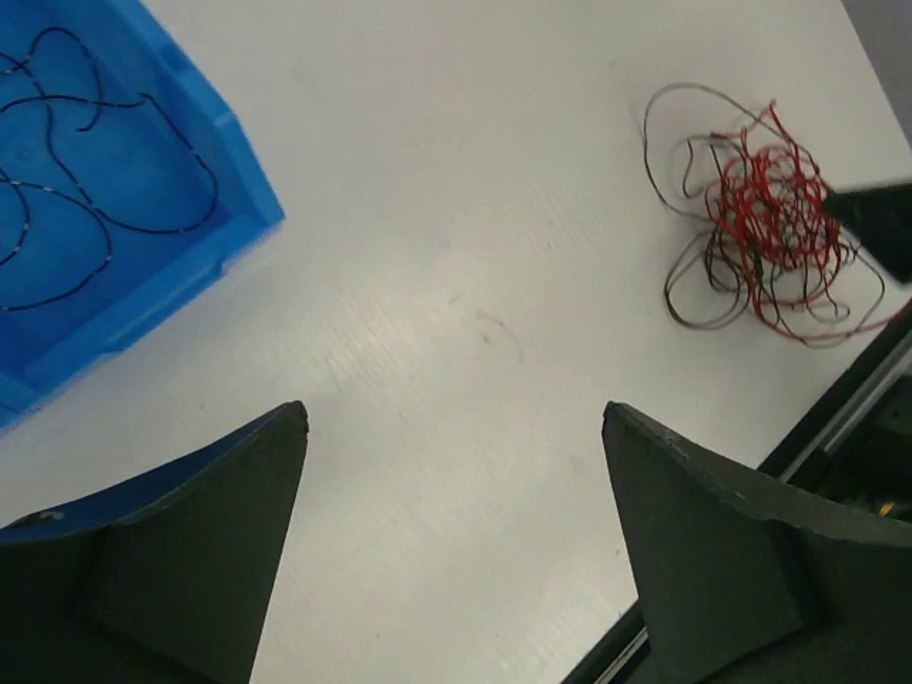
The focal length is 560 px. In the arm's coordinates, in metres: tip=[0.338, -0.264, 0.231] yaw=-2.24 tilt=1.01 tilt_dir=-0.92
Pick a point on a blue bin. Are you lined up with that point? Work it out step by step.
Blue bin: at (160, 193)
Where the gripper would land if it went straight down: (332, 404)
Error right in the picture: about -0.101 m
Error up in the picture: about 0.121 m
Picture right, in the arm's axes = (cos(yaw), sin(yaw)) = (cos(-2.24), sin(-2.24)) = (-0.620, -0.784)
Picture up, in the arm's axes = (-sin(yaw), cos(yaw)) = (0.784, -0.620)
Move = error right * picture right + error up * picture up = -0.101 * (-0.620, -0.784) + 0.121 * (0.784, -0.620) = (0.157, 0.004) m
New position = tip + move = (0.338, -0.264) + (0.157, 0.004) = (0.495, -0.260) m
Length of the move = sqrt(0.157^2 + 0.004^2) = 0.157 m
Lined up (within 0.02 m)? 0.157 >= 0.02, so no
